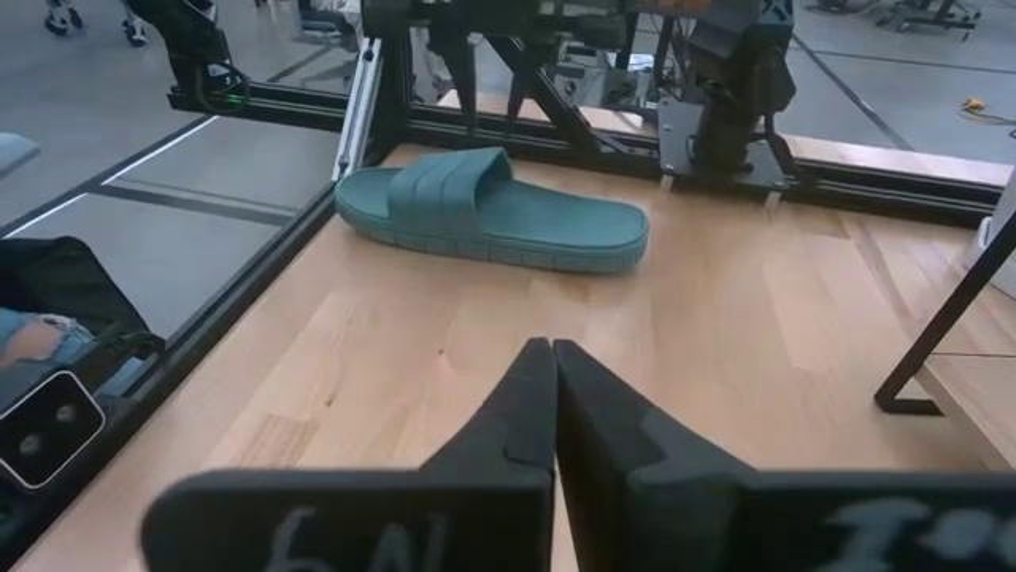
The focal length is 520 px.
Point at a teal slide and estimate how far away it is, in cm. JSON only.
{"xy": [491, 210], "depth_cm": 42.8}
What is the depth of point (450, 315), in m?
0.371
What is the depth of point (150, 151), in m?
2.058
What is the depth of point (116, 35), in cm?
322.7
